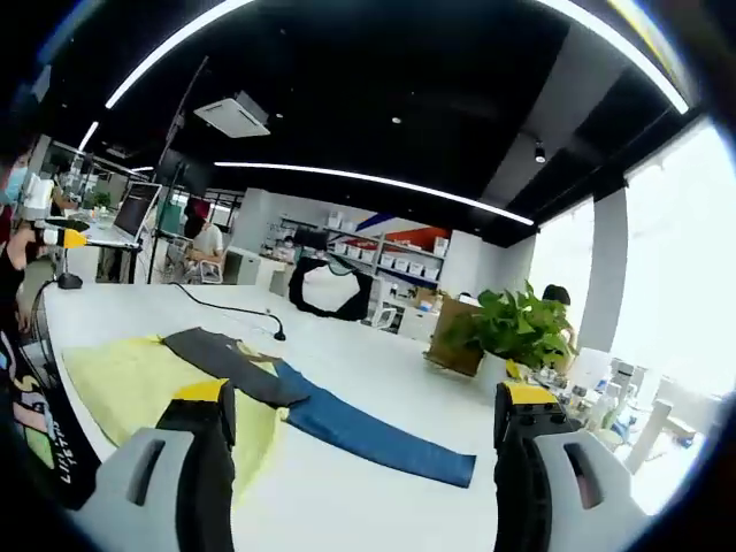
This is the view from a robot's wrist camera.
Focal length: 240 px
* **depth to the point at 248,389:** 35.4 centimetres
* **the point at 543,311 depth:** 51.9 centimetres
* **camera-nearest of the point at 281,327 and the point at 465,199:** the point at 281,327
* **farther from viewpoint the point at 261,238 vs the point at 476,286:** the point at 261,238
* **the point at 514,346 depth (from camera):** 56.3 centimetres
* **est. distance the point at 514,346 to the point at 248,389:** 65.4 centimetres
